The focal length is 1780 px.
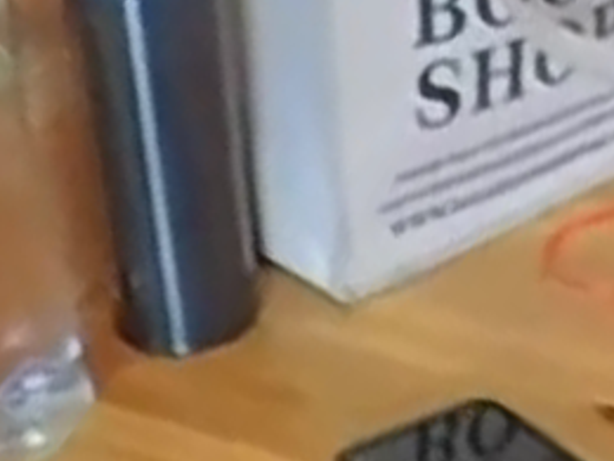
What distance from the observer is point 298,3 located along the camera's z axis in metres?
0.758

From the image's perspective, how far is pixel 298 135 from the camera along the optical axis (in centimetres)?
78.7

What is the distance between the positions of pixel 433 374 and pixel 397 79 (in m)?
0.133

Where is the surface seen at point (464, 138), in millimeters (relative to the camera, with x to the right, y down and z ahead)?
(71, -42, 806)

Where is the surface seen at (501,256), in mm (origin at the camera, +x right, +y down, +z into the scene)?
(88, 12, 801)

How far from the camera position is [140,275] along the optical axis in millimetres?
771

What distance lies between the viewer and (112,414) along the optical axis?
0.747 metres

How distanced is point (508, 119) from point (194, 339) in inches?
6.92

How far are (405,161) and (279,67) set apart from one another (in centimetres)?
7.0

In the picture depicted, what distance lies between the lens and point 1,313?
723 mm

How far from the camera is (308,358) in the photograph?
758mm

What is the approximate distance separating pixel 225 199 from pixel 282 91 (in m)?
0.059

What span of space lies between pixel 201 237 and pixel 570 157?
0.207m

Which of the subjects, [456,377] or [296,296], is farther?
[296,296]

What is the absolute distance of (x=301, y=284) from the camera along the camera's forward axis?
31.73 inches

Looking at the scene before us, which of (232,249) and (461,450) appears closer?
(232,249)

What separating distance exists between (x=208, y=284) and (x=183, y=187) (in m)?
0.047

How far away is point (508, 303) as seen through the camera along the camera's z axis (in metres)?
0.768

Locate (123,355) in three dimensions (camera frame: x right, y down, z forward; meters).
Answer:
(-0.079, 0.054, 0.774)

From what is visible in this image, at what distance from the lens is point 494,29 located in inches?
30.18

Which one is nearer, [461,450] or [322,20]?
[322,20]
